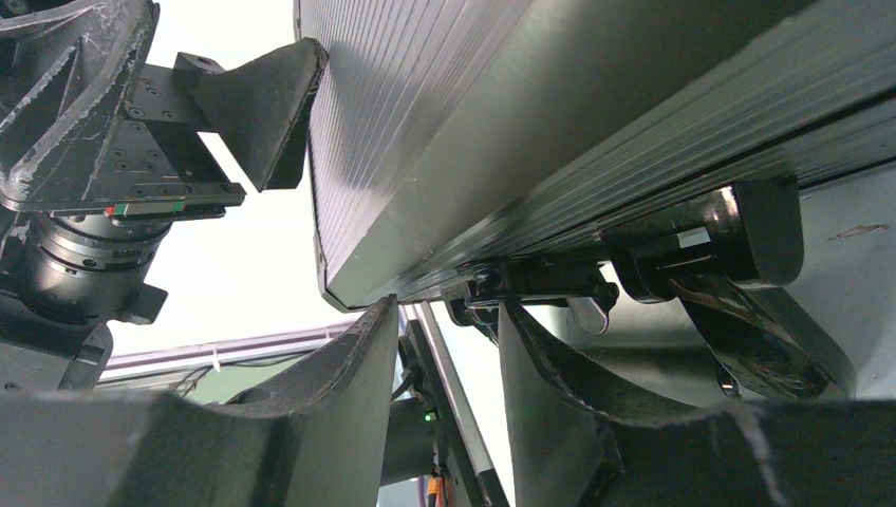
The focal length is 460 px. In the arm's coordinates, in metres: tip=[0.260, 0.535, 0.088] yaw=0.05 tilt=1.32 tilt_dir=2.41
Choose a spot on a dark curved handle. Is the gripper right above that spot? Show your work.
Dark curved handle: at (757, 316)
Going straight down, the gripper lands at: (549, 295)
Gap right in the picture ≈ 0.076 m
Gap up in the picture ≈ 0.013 m (measured parallel to the ground, though from here the point appears below the landing spot)
Picture right, in the arm's axes = (cos(yaw), sin(yaw)) = (cos(0.05), sin(0.05)) = (0.999, 0.050)
Picture up, in the arm's axes = (-sin(yaw), cos(yaw)) = (-0.050, 0.999)
Move = gap right · picture right + gap up · picture up = 0.076 · (0.999, 0.050) + 0.013 · (-0.050, 0.999) = (0.075, 0.017) m
New position = tip + move = (0.260, 0.535) + (0.075, 0.017) = (0.335, 0.552) m
Distance to move = √(0.075² + 0.017²) = 0.077 m
Lined up (within 0.02 m)? 0.077 ≥ 0.02, so no
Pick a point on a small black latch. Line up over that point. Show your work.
Small black latch: at (539, 283)
Going straight down, the gripper lands at: (549, 295)
Gap right in the picture ≈ 0.019 m (measured parallel to the ground, though from here the point appears left of the landing spot)
Gap up in the picture ≈ 0.009 m
Picture right, in the arm's axes = (cos(yaw), sin(yaw)) = (cos(0.05), sin(0.05)) = (0.999, 0.050)
Picture up, in the arm's axes = (-sin(yaw), cos(yaw)) = (-0.050, 0.999)
Move = gap right · picture right + gap up · picture up = 0.019 · (0.999, 0.050) + 0.009 · (-0.050, 0.999) = (0.019, 0.010) m
New position = tip + move = (0.260, 0.535) + (0.019, 0.010) = (0.279, 0.545) m
Distance to move = √(0.019² + 0.010²) = 0.021 m
Lined up to begin with (within 0.02 m)? 0.021 ≥ 0.02, so no
